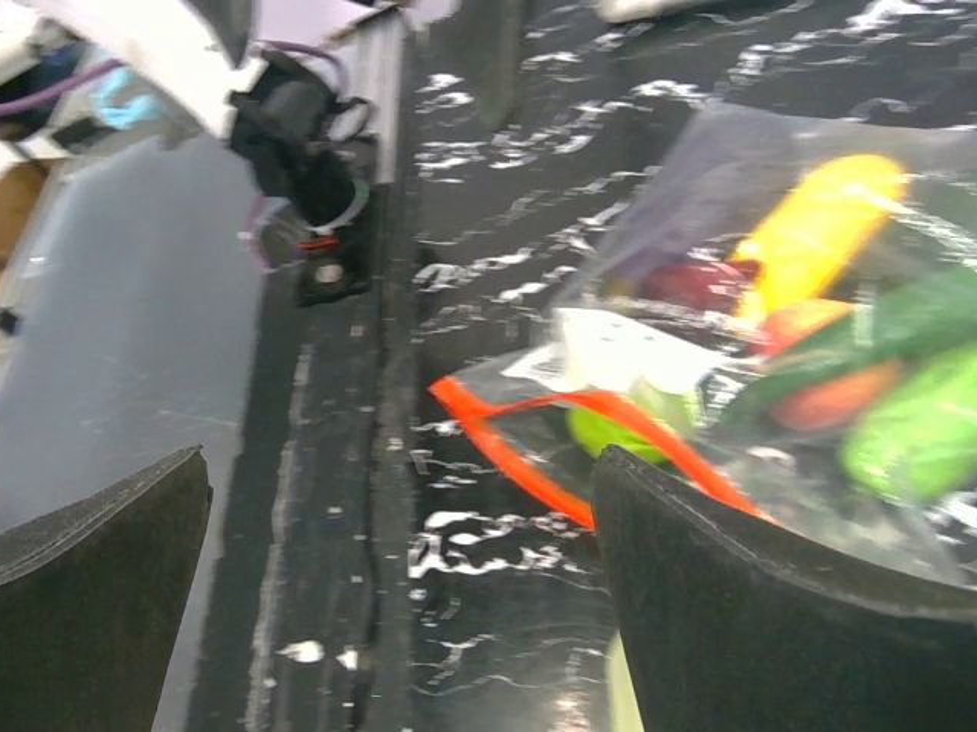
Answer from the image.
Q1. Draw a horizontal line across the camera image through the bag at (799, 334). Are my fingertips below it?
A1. yes

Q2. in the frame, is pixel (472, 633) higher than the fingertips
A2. no

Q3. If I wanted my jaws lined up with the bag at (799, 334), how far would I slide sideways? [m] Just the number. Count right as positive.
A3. +0.180

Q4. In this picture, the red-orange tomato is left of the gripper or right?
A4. right

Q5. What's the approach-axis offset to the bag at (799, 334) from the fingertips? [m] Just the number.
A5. 0.120

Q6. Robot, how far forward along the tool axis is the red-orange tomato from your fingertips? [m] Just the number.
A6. 0.091

